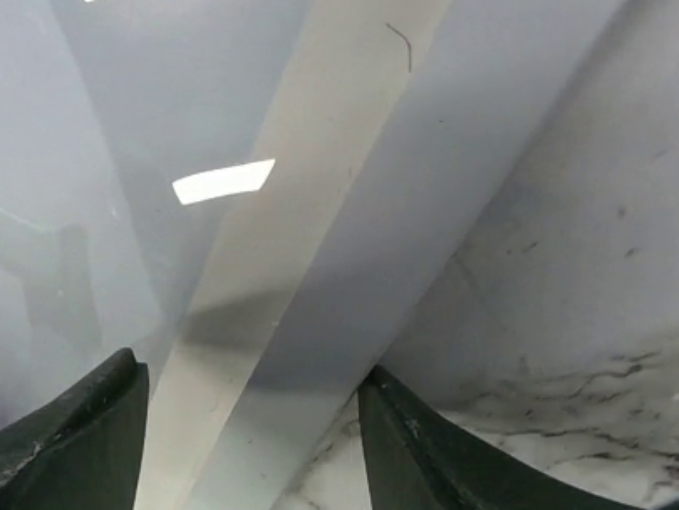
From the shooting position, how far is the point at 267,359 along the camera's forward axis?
158 millimetres

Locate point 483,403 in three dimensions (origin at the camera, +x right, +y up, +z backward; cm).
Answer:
(3.1, -3.2, -14.4)

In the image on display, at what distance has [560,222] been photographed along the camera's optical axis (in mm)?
122

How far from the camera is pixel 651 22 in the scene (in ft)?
0.343

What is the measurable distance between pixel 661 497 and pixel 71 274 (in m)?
0.149

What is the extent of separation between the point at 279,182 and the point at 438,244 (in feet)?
0.114

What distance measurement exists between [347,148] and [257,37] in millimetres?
27

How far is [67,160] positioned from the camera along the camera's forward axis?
0.154 m

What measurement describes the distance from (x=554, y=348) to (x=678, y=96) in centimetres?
5.1

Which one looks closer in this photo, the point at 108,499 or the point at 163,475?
the point at 108,499

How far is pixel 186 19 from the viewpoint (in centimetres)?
12.7

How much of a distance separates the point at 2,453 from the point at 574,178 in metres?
0.102

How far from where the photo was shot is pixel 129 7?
0.130 metres

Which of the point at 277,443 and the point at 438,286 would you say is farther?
the point at 277,443

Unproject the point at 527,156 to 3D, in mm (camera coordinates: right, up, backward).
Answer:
(32, 17, -119)

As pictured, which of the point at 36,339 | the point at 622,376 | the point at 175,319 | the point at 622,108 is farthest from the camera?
the point at 36,339

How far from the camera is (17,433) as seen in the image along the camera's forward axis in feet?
0.313

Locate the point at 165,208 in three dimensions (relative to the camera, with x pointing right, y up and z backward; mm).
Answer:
(-40, 11, -150)

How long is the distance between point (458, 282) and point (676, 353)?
41 millimetres

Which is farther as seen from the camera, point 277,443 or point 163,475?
point 163,475

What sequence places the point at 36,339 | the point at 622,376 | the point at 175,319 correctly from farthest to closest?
the point at 36,339
the point at 175,319
the point at 622,376

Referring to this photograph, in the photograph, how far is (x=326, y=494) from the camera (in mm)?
174

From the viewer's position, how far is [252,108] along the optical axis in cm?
13.2
